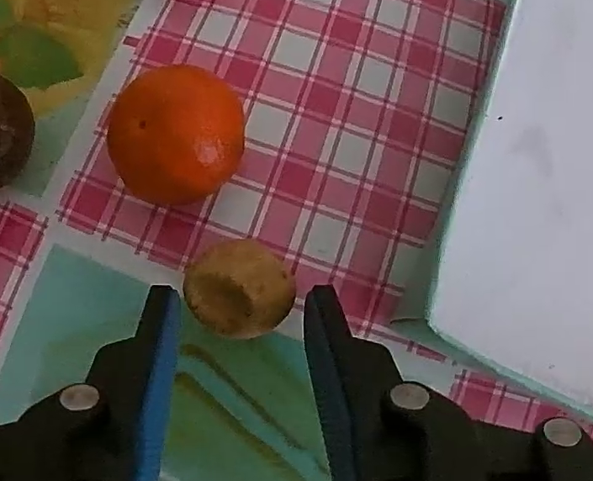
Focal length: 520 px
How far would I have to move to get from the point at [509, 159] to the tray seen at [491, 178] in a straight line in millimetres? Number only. 9
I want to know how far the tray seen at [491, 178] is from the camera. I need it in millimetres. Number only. 147
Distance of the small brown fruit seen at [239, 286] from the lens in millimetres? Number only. 115
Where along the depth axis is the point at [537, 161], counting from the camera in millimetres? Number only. 150
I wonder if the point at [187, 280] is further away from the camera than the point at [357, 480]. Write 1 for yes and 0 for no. 1
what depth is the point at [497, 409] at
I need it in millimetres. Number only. 139
